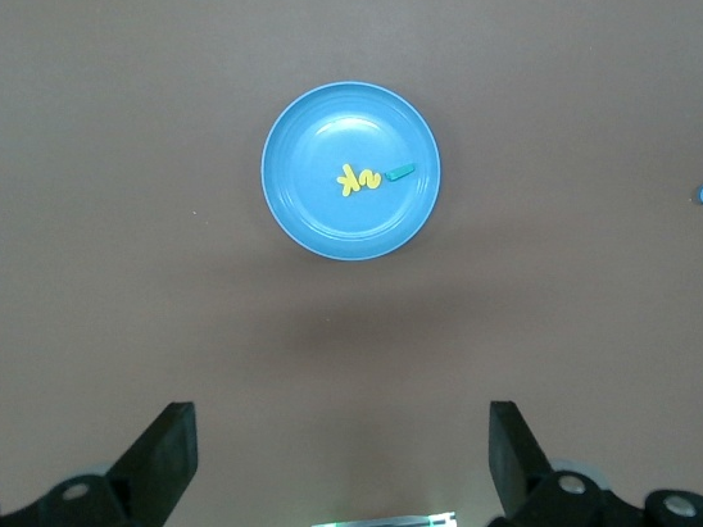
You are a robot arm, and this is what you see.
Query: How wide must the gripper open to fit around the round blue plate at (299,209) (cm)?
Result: Around 19.8 cm, I'd say.
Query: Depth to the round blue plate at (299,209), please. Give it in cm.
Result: I'd estimate 56.9 cm.
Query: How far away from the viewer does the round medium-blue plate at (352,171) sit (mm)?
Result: I'd estimate 565 mm.
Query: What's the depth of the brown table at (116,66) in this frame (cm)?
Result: Roughly 54.4 cm from the viewpoint.
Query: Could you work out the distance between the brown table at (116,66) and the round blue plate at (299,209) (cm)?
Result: Roughly 25.5 cm in a straight line.
